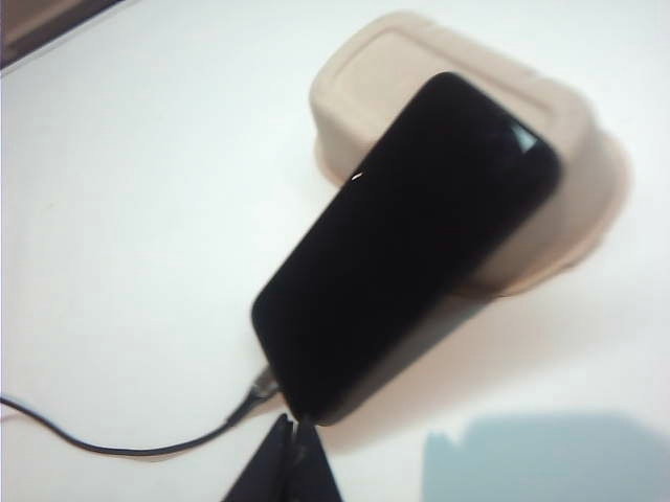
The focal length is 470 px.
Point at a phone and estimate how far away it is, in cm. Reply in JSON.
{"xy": [456, 172], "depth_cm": 19.6}
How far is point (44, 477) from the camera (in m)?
0.30
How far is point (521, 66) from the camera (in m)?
0.23
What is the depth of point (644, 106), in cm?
24.8
